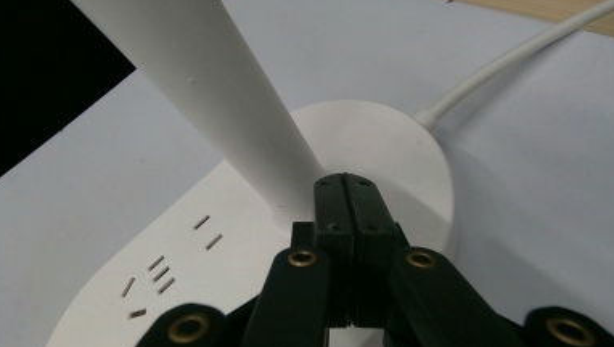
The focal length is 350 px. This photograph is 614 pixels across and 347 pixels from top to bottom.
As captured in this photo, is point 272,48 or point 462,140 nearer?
point 462,140

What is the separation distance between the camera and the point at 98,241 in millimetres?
210

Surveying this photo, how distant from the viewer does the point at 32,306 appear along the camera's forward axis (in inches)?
7.94

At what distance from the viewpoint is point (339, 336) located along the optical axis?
0.289 feet

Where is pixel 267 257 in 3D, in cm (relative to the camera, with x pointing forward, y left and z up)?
(12.3, 1.4, -3.0)

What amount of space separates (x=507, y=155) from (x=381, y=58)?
94mm

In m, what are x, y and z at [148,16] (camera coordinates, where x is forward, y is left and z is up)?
(0.062, 0.028, 0.028)

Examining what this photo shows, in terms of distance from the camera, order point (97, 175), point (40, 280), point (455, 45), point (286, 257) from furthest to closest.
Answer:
point (97, 175)
point (40, 280)
point (455, 45)
point (286, 257)

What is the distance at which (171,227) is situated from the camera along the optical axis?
150mm

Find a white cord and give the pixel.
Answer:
[526,50]

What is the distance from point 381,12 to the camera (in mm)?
230

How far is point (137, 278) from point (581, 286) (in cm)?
15.9

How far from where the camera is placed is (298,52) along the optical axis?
0.787 ft

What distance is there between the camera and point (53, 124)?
0.353 m

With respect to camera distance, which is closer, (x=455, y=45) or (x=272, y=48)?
(x=455, y=45)

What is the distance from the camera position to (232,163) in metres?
0.099

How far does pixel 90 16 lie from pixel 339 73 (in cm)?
16.4
